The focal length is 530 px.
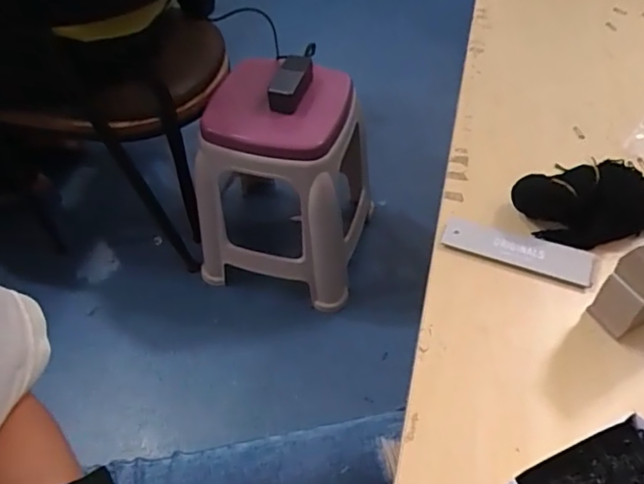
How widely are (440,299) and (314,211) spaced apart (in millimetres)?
702

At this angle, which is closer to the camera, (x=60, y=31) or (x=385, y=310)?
(x=60, y=31)

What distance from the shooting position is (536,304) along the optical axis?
44.3 cm

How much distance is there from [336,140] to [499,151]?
49.1cm

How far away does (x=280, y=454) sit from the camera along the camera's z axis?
1.707 ft

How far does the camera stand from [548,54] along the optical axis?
651 mm

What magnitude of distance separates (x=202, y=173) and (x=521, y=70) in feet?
2.44

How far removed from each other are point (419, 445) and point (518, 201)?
0.24 metres

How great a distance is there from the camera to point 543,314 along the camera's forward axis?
0.44 meters

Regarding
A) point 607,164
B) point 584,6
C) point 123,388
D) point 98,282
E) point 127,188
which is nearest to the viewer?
point 607,164

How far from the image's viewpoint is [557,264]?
18.09 inches

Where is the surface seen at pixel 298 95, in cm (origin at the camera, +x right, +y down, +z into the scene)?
(-4.8, -29.6, 108.1)

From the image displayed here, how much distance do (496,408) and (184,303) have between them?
43.39 inches

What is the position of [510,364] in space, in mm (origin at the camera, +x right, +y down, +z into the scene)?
(146, 95, 414)

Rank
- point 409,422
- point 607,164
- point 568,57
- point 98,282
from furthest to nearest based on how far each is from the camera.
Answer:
point 98,282 → point 568,57 → point 607,164 → point 409,422

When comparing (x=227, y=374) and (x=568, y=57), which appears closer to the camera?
(x=568, y=57)

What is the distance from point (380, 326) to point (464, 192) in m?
0.81

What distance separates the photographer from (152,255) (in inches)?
58.94

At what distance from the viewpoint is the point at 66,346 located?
1.28 m

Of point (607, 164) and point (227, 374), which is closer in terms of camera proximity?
point (607, 164)

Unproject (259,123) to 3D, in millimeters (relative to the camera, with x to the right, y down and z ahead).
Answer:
(-126, -238, 1077)

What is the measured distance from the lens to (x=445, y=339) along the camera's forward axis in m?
0.43

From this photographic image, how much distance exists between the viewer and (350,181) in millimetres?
1526
